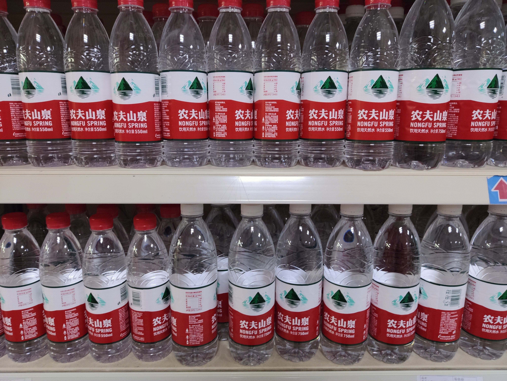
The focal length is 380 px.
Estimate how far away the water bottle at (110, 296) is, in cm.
59.6
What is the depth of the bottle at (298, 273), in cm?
59.3
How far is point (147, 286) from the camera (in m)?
0.574
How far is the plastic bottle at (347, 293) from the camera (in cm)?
60.3
